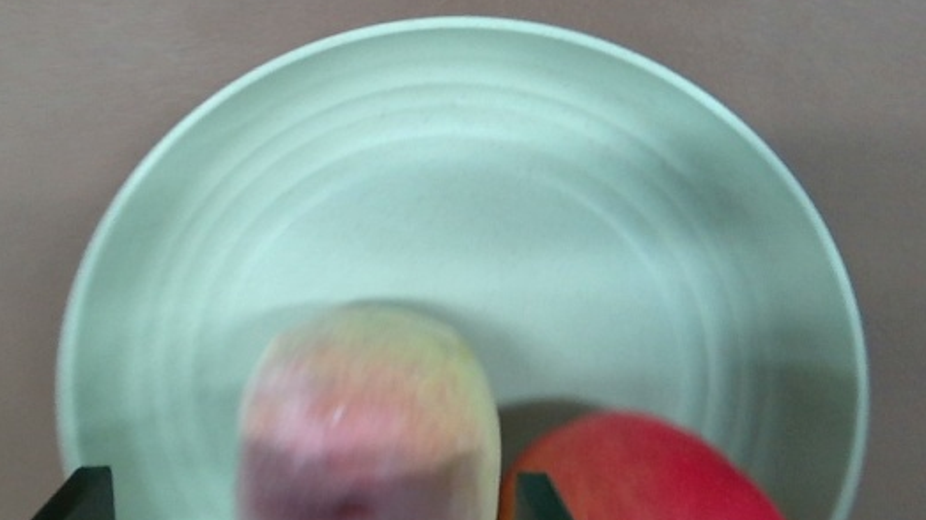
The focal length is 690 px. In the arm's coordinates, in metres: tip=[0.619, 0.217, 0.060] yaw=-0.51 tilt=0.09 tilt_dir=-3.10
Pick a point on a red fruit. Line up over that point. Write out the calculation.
Red fruit: at (650, 492)
Going straight down, the gripper lands at: (320, 487)
Gap right in the image: about 0.079 m
Gap up in the image: about -0.003 m
Image right, in the arm's axes = (cos(yaw), sin(yaw)) = (cos(-0.51), sin(-0.51)) = (0.873, -0.488)
Image up, in the arm's axes = (-sin(yaw), cos(yaw)) = (0.488, 0.873)
Move = gap right * image right + gap up * image up = 0.079 * (0.873, -0.488) + (-0.003) * (0.488, 0.873) = (0.068, -0.041) m
Target = tip + move = (0.619, 0.217) + (0.068, -0.041) = (0.687, 0.176) m
Distance to move = sqrt(0.068^2 + (-0.041)^2) = 0.079 m
Lined up before moving (within 0.02 m)? 0.079 >= 0.02, so no
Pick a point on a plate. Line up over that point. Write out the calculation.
Plate: at (521, 181)
Going straight down, the gripper lands at: (320, 487)
Gap right in the image: about 0.055 m
Gap up in the image: about 0.068 m
Image right, in the arm's axes = (cos(yaw), sin(yaw)) = (cos(-0.51), sin(-0.51)) = (0.873, -0.488)
Image up, in the arm's axes = (-sin(yaw), cos(yaw)) = (0.488, 0.873)
Move = gap right * image right + gap up * image up = 0.055 * (0.873, -0.488) + 0.068 * (0.488, 0.873) = (0.081, 0.033) m
Target = tip + move = (0.619, 0.217) + (0.081, 0.033) = (0.700, 0.250) m
Distance to move = sqrt(0.081^2 + 0.033^2) = 0.087 m
Lined up before moving (within 0.02 m)? 0.087 >= 0.02, so no
